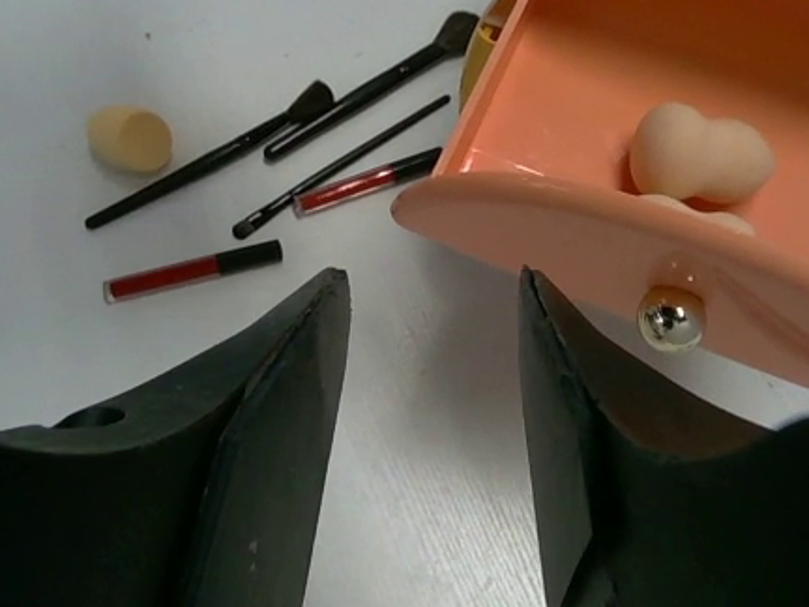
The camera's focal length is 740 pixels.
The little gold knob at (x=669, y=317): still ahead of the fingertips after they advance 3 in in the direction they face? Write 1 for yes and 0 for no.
0

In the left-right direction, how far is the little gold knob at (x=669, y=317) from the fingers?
right 3.0 in

